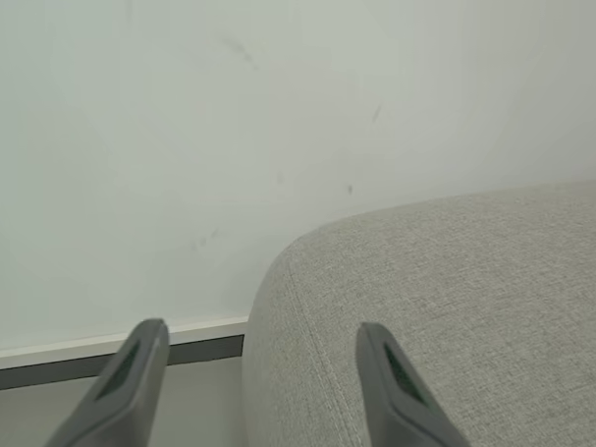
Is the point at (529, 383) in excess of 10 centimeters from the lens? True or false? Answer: true
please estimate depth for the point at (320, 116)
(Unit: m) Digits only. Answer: 0.584
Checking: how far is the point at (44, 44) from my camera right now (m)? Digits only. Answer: 0.493
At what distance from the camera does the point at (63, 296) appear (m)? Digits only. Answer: 0.612
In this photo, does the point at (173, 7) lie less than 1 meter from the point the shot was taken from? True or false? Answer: true
